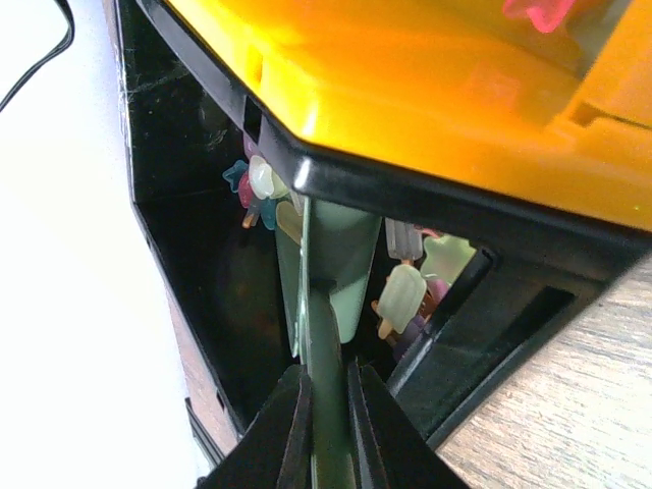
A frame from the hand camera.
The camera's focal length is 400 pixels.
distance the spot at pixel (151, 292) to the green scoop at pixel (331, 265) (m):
0.606
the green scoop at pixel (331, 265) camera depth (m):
0.118
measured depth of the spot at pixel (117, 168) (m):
0.604
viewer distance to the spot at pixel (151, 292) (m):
0.648
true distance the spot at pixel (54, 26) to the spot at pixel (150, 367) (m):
0.526
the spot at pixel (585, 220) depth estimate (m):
0.064
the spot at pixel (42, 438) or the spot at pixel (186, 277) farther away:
spot at pixel (42, 438)
